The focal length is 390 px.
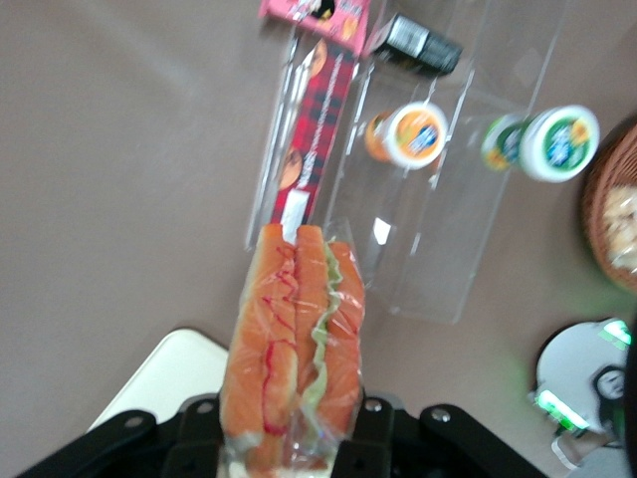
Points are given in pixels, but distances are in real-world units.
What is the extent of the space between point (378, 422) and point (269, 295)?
6.6 cm

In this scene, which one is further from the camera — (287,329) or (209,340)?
(209,340)

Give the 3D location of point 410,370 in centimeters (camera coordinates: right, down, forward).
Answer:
(13.9, 20.9, 60.8)

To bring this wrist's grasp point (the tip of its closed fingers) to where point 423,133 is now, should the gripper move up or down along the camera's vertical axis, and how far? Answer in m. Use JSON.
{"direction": "up", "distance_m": 0.148}

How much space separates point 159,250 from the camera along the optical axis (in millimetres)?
501

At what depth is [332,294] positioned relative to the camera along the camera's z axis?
15.2 cm

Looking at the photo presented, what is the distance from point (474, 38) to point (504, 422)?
24.34 inches

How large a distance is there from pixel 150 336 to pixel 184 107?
1.016ft

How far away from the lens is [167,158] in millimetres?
474

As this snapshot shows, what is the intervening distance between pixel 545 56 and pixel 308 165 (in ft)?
1.25

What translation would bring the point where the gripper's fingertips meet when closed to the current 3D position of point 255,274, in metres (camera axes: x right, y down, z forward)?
(-0.019, -0.039, 0.006)

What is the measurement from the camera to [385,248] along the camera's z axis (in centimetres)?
53.9

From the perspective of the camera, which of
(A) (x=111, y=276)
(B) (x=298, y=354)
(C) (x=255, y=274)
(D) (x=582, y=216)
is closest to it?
(B) (x=298, y=354)

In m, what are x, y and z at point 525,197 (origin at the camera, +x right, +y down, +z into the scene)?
(0.299, -0.062, 0.563)

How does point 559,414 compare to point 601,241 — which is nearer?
point 601,241

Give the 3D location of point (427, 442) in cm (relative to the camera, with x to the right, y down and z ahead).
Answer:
(2.7, 5.3, 9.8)

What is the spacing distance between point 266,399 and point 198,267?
428 mm

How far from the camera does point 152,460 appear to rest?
0.261ft

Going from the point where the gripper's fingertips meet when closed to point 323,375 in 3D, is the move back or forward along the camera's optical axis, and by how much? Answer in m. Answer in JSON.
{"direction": "back", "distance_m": 0.035}

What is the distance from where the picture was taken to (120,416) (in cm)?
10.4

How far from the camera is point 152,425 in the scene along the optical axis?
10.3 centimetres

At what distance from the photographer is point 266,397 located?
0.11 m

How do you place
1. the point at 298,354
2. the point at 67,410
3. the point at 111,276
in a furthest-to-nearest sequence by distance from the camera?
the point at 67,410 → the point at 111,276 → the point at 298,354

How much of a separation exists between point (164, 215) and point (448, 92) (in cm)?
40.3

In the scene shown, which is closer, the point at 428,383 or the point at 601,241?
the point at 601,241

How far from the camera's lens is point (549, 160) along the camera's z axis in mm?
301

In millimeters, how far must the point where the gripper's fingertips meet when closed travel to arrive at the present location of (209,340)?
424
